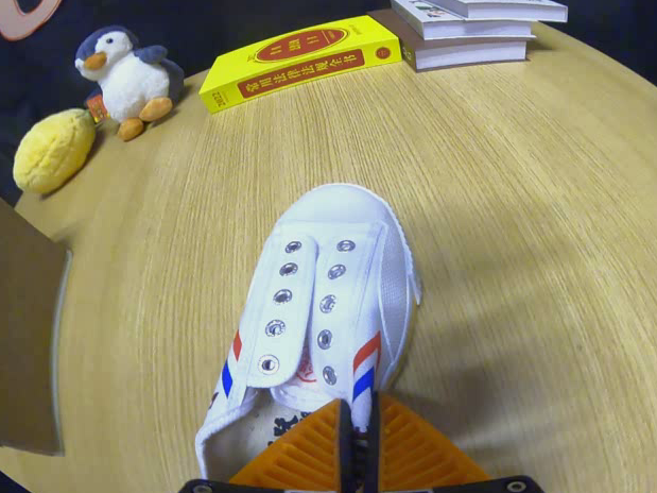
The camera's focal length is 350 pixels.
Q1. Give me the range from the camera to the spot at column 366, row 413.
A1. 12.1 centimeters.

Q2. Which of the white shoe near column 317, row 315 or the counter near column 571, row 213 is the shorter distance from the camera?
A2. The white shoe.

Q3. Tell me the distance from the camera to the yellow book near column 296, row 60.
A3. 36.1 centimeters.

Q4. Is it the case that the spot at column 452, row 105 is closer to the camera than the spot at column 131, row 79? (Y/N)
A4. Y.

